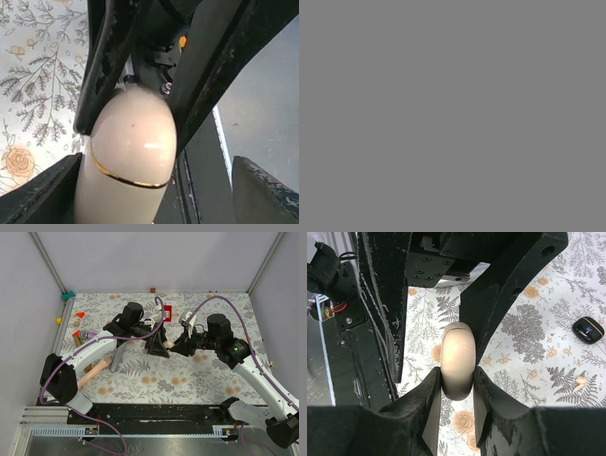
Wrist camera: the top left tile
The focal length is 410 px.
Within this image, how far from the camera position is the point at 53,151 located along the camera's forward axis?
15.78 inches

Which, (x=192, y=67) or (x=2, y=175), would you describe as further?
(x=2, y=175)

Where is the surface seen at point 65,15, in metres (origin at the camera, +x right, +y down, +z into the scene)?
(-0.098, -0.112, 0.476)

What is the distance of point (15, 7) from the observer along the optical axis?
0.447 metres

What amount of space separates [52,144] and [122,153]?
0.316 meters

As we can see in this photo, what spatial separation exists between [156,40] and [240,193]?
0.388 m

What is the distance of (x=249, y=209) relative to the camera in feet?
0.390

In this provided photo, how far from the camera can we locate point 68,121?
1.386ft

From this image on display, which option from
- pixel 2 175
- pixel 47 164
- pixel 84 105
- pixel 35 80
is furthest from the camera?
pixel 35 80

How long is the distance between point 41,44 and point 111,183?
1.218 ft

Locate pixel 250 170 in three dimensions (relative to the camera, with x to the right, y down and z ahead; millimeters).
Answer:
(31, 18, 125)

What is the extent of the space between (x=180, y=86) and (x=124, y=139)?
0.035 metres

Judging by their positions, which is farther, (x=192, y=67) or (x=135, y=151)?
(x=192, y=67)

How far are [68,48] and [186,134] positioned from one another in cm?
35.9

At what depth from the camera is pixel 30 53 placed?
432 mm

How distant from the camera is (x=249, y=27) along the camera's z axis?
10.7 cm

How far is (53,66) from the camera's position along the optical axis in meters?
0.440

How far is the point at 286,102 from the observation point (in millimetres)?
623

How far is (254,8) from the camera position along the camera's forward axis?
104 millimetres

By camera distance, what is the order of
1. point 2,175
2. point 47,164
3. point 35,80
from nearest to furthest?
point 2,175 → point 47,164 → point 35,80

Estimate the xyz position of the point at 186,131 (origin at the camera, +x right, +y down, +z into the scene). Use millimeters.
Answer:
(11, 6, 124)

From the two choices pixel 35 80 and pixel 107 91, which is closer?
pixel 107 91
